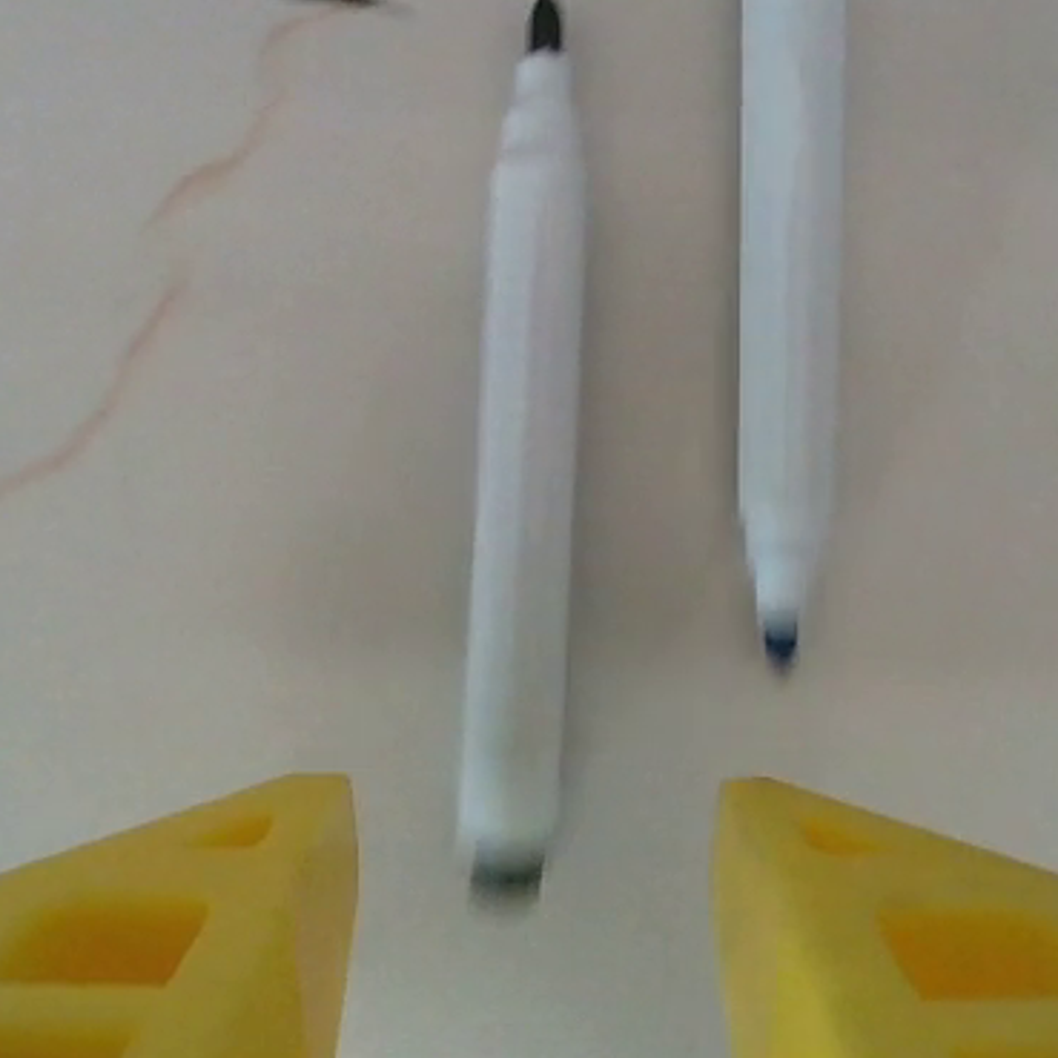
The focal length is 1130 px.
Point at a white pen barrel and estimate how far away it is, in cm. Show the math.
Location: (534, 225)
Edge pixels: (506, 864), (547, 54)
Apparent size = √((547 − 506)² + (864 − 54)²) = 811 px
True size ≈ 8.4 cm
Distance from the camera = focal length × true size / apparent size = 1130 × 8.4 / 811 = 11.7 cm
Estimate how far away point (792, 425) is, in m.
0.11
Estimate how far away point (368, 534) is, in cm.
11.7
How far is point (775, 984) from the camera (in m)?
0.07
